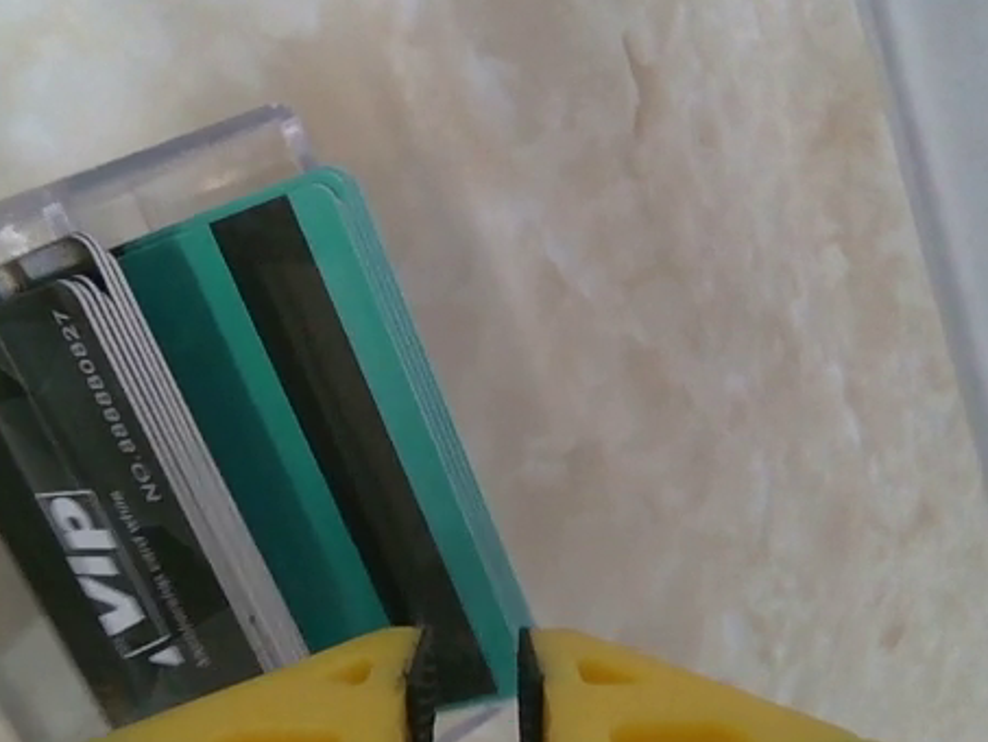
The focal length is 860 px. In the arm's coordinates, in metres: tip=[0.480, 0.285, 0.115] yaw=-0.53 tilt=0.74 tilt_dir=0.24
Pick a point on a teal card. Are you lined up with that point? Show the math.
Teal card: at (282, 446)
Where the gripper would land if lowered vertically: (309, 584)
Offset right in the image ≈ -0.005 m
Offset up in the image ≈ 0.021 m
Image right, in the arm's axes = (cos(yaw), sin(yaw)) = (cos(-0.53), sin(-0.53)) = (0.863, -0.506)
Image up, in the arm's axes = (-sin(yaw), cos(yaw)) = (0.506, 0.863)
Move = offset right · image right + offset up · image up = -0.005 · (0.863, -0.506) + 0.021 · (0.506, 0.863) = (0.006, 0.021) m
New position = tip + move = (0.480, 0.285) + (0.006, 0.021) = (0.486, 0.306) m
Length of the move = √(0.006² + 0.021²) = 0.022 m
Lined up (within 0.02 m)? 0.022 ≥ 0.02, so no
